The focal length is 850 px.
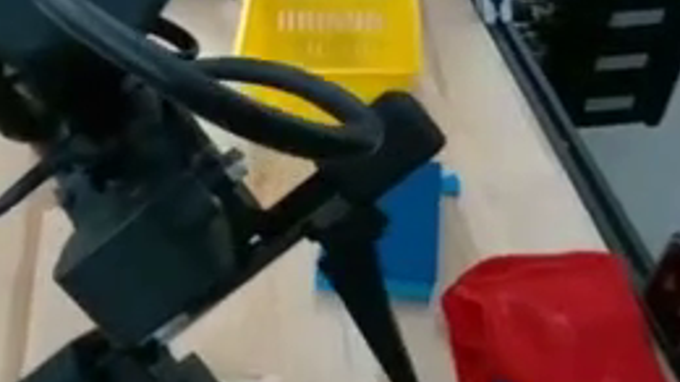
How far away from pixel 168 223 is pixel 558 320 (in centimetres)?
24.8

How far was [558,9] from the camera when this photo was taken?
2.642 ft

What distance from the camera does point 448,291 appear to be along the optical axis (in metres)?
0.451

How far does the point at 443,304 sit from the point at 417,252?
3.6 centimetres

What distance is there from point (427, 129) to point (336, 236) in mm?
46

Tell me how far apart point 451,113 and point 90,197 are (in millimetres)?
350

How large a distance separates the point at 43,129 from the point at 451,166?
304mm

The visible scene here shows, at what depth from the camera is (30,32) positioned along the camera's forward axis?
0.237 meters

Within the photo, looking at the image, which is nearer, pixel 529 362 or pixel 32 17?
pixel 32 17

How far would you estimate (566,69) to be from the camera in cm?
83.8

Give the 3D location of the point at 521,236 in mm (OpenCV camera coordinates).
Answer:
(99, 27, 501)

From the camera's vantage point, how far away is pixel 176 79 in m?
0.228

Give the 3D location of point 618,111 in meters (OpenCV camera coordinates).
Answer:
(0.255, -0.071, 0.873)

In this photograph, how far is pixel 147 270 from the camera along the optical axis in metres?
0.266

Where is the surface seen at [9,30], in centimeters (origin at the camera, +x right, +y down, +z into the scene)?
(-9.4, -4.6, 23.6)

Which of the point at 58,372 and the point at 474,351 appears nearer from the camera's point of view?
the point at 58,372

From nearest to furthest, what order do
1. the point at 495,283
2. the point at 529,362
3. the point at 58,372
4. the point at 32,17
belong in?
the point at 32,17 → the point at 58,372 → the point at 529,362 → the point at 495,283

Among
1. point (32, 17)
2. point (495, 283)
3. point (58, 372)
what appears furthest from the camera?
point (495, 283)

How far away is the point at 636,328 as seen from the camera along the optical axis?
442 millimetres

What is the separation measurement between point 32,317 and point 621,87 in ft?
2.015

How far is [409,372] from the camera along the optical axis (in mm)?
317

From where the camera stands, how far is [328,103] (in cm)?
29.1
